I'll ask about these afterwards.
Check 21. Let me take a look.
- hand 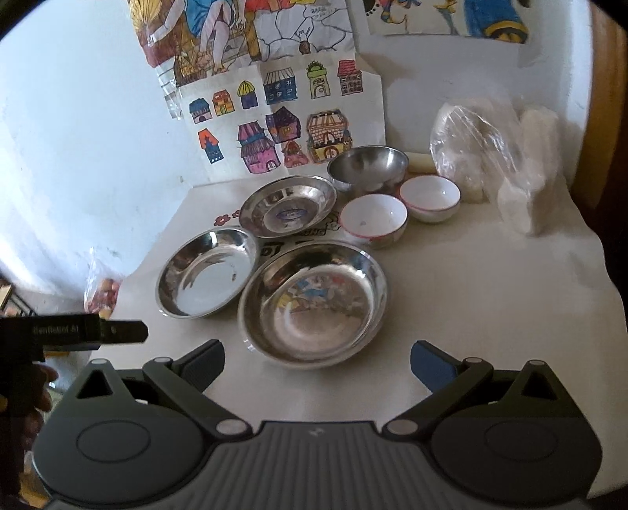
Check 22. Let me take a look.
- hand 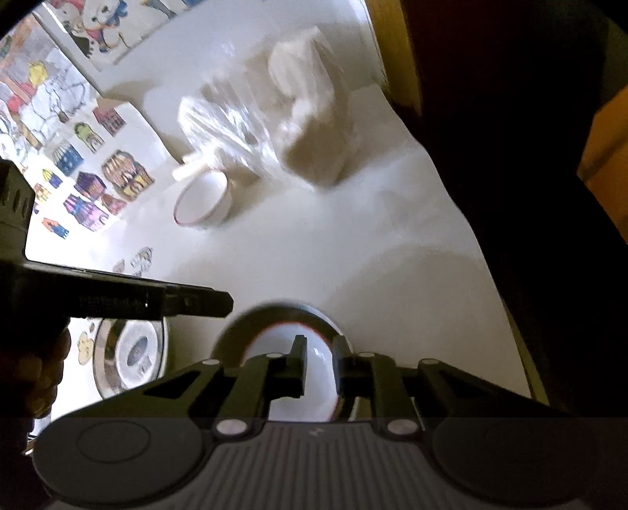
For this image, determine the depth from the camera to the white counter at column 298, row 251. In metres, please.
0.296 m
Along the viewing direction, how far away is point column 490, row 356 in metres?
0.190 m
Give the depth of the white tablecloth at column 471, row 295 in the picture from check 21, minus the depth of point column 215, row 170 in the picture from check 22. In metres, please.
-0.062 m
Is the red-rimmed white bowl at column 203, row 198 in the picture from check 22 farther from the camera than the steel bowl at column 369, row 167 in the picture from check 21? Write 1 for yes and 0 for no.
0
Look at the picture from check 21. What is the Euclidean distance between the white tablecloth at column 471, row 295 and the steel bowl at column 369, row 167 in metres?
0.262 m
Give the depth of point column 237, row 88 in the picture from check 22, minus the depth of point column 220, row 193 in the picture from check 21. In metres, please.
-0.315 m
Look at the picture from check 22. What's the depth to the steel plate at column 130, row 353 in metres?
0.312 m
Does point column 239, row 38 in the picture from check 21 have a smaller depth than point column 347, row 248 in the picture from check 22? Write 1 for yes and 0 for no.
0
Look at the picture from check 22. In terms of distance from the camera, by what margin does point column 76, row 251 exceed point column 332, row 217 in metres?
0.213 m
